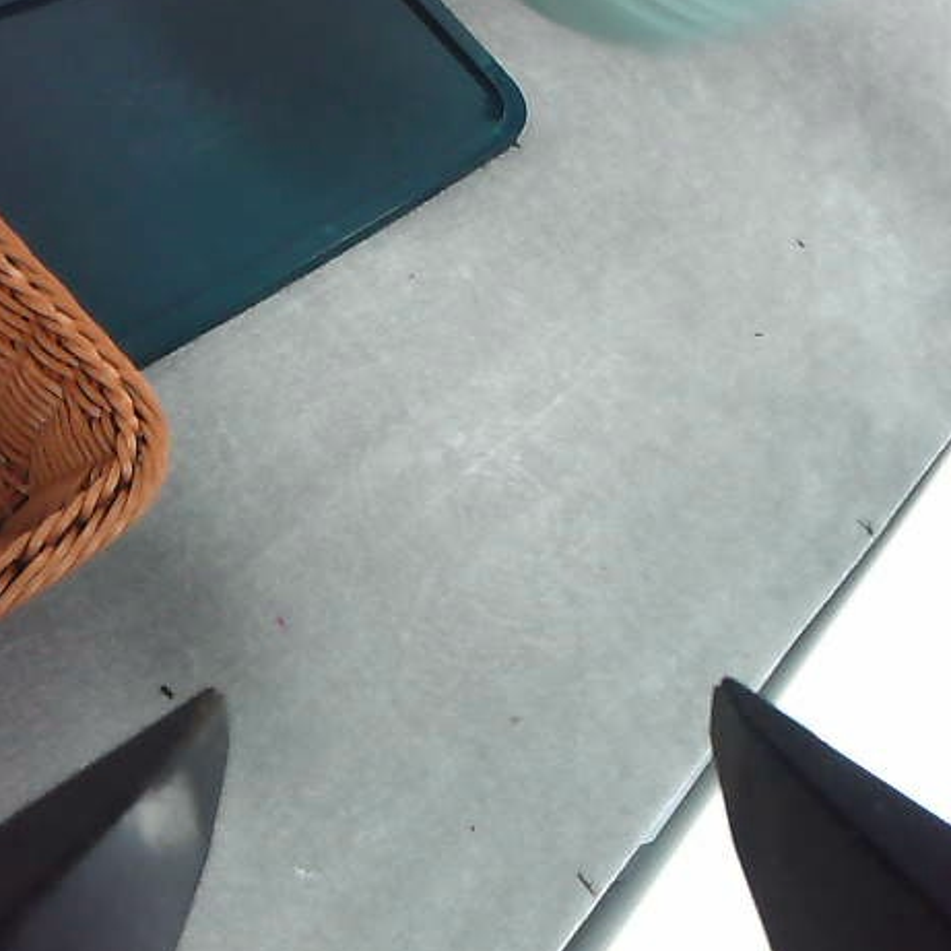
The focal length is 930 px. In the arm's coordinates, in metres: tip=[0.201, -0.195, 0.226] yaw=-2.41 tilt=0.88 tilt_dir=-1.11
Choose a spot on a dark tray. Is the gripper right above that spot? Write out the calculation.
Dark tray: at (184, 145)
Spot straight below the gripper: (277, 867)
Error right in the picture ≈ -0.064 m
Error up in the picture ≈ 0.267 m
Picture right, in the arm's axes = (cos(yaw), sin(yaw)) = (cos(-2.41), sin(-2.41)) = (-0.744, -0.668)
Picture up, in the arm's axes = (-sin(yaw), cos(yaw)) = (0.668, -0.744)
Move = error right × picture right + error up × picture up = -0.064 × (-0.744, -0.668) + 0.267 × (0.668, -0.744) = (0.226, -0.156) m
New position = tip + move = (0.201, -0.195) + (0.226, -0.156) = (0.427, -0.351) m
Distance to move = √(0.226² + (-0.156)²) = 0.275 m
Lined up (within 0.02 m)? 0.275 ≥ 0.02, so no
